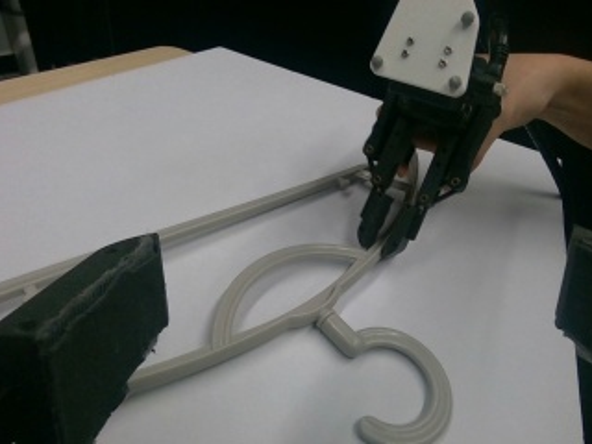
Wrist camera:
the spot at pixel (12, 191) depth from viewpoint ... 29.9cm
point-to-point distance the spot at pixel (448, 241)–the spot at pixel (12, 191) ... 32.7cm
the spot at pixel (272, 108) distance to camera ... 47.5cm
front-most of the spot at pixel (448, 241), the spot at pixel (363, 178) ... the spot at pixel (448, 241)
range the spot at pixel (570, 110) to the spot at pixel (272, 108) ... 30.3cm
more distant of the spot at pixel (135, 396) / the spot at pixel (535, 174) ... the spot at pixel (535, 174)
